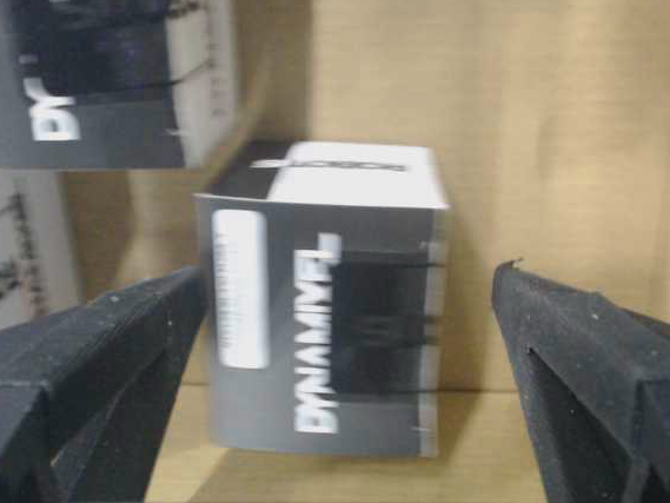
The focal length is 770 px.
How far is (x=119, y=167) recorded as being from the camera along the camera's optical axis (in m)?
0.15

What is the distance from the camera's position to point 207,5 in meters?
0.16

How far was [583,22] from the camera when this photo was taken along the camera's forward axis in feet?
0.60

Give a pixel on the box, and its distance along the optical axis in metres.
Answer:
(326, 300), 0.160 metres

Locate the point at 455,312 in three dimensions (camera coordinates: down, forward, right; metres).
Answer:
(0.017, 0.210, 0.033)

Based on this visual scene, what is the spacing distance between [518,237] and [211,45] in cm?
9.3

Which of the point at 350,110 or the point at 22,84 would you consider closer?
the point at 22,84

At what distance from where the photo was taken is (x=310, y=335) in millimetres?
164

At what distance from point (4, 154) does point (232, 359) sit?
6.3 centimetres

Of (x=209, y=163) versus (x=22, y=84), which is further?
(x=209, y=163)

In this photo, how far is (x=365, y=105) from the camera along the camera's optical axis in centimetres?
19.3

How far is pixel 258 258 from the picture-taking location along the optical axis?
6.18 inches

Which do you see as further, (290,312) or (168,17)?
(290,312)

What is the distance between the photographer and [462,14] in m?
0.18

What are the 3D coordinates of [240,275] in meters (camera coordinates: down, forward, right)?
(0.005, 0.159, -0.020)

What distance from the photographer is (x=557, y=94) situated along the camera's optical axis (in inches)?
7.47

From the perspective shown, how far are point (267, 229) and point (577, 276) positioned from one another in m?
0.09
